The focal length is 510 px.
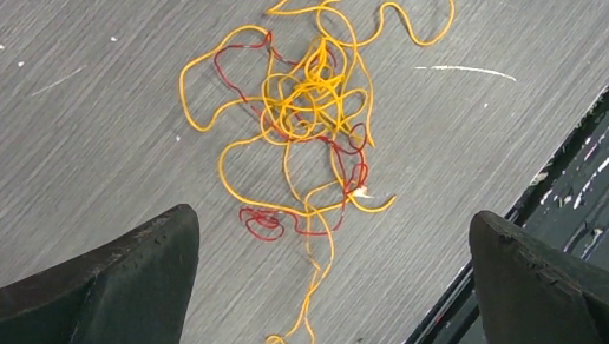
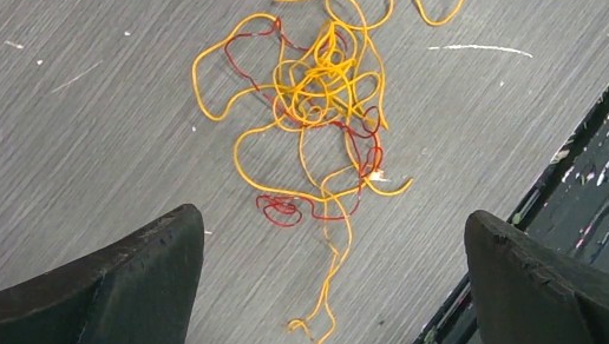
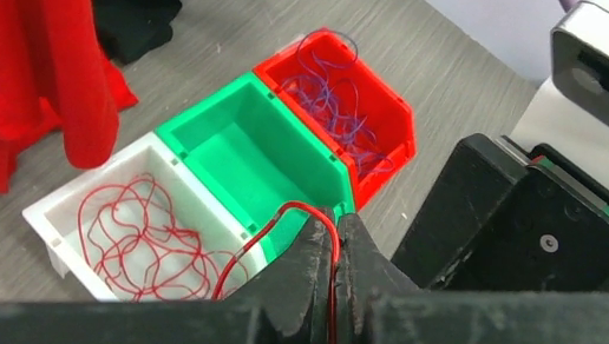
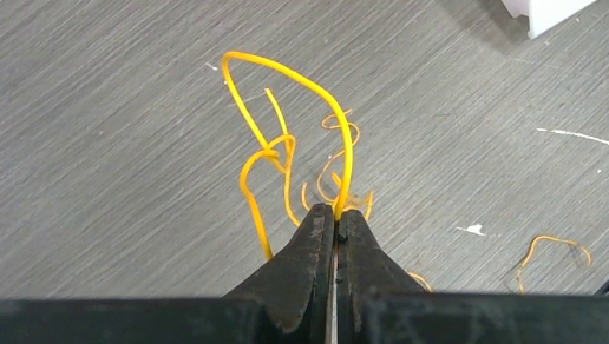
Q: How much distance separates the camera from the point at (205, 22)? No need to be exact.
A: 42 cm
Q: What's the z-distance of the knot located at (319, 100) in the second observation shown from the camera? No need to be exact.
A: 35 cm
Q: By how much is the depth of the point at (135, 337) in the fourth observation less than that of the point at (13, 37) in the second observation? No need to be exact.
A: 29 cm
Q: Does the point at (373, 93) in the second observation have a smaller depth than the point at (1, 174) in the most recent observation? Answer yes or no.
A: yes
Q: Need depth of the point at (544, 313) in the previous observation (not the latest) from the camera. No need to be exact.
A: 3 cm
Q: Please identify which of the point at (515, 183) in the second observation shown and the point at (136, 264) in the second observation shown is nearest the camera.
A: the point at (136, 264) in the second observation shown
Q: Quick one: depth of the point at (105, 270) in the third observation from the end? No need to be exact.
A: 10 cm
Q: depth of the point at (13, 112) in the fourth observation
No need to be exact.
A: 42 cm
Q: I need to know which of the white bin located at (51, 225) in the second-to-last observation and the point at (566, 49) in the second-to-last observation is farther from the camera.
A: the white bin located at (51, 225) in the second-to-last observation
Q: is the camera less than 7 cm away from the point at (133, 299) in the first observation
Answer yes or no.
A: no
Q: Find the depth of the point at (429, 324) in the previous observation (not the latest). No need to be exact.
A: 3 cm
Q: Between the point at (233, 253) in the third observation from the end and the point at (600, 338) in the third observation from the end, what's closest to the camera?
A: the point at (600, 338) in the third observation from the end
